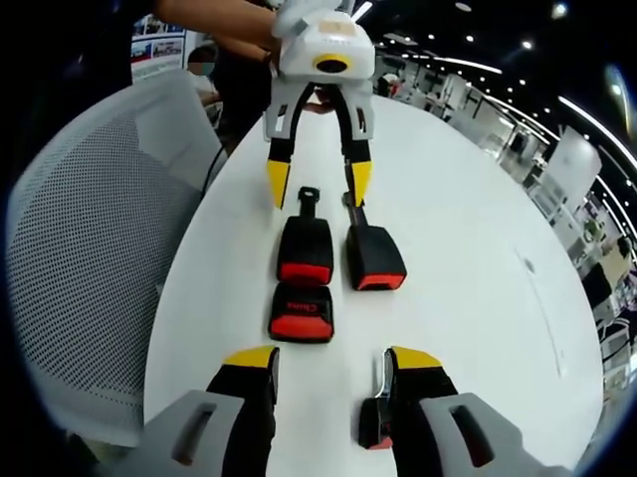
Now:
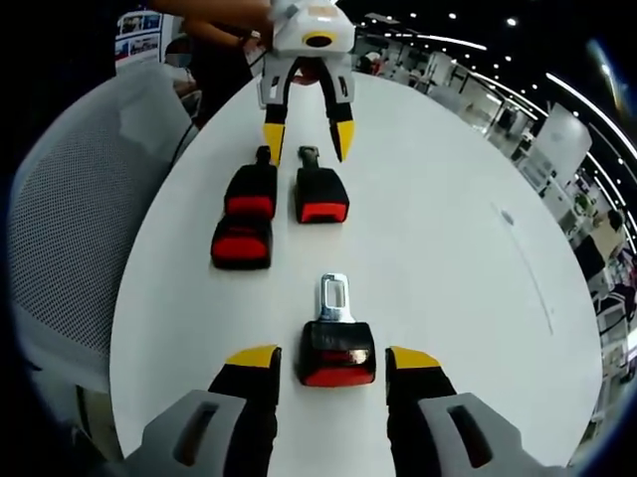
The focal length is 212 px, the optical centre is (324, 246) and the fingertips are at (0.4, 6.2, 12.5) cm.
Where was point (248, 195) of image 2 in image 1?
[304, 261]
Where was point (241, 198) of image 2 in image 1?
[296, 264]
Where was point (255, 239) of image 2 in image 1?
[318, 319]
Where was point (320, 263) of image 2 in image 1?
[376, 335]
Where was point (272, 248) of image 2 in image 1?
[333, 324]
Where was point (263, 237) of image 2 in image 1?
[325, 314]
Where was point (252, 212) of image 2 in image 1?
[308, 280]
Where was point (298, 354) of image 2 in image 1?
[357, 422]
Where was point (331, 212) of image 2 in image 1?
[389, 281]
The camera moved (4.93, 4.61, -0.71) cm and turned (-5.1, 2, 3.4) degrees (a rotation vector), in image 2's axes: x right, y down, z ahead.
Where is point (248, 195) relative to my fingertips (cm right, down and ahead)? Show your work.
In image 1: (304, 261)
Lens distortion: too large to triangulate
Estimated depth ≈ 18.6 cm
Right of the camera ≈ -7.2 cm
Down from the camera ≈ -4.8 cm
Offset = (right, down, depth) − fingertips = (-7.2, -4.8, 18.6) − (0.4, 6.2, 12.5) = (-7.6, -11.0, 6.1) cm
Would the fingertips close on that exact spot? no
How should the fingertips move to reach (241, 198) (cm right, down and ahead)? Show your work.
In image 1: (296, 264)
Lens distortion: too large to triangulate
Estimated depth ≈ 18.4 cm
Right of the camera ≈ -7.8 cm
Down from the camera ≈ -4.5 cm
Offset = (right, down, depth) − fingertips = (-7.8, -4.5, 18.4) − (0.4, 6.2, 12.5) = (-8.2, -10.7, 5.9) cm
Would the fingertips close on that exact spot? no
